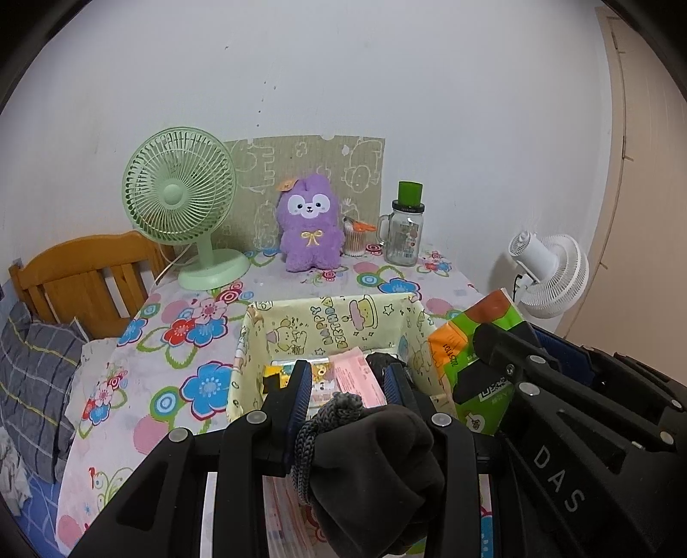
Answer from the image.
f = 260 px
Query: Provide the 3D position vector of the green desk fan in the camera's frame, axes x right, y down, z forward, in millimetres.
Result: (-267, -158, 346)
Query: Give the green lid's coordinates in the camera frame, in millimetres, with axes x right, y down, z forward.
Result: (133, -219, 506)
Query: Please state where the grey knitted cuff is relative to the camera as three numbers (x, y, z) in millimetres, using axes x right, y down, z forward.
Result: (-1, 33, 77)
Query: pos of the purple plush toy relative to cam, x right, y down, z forward, in millimetres
Result: (-79, -156, 523)
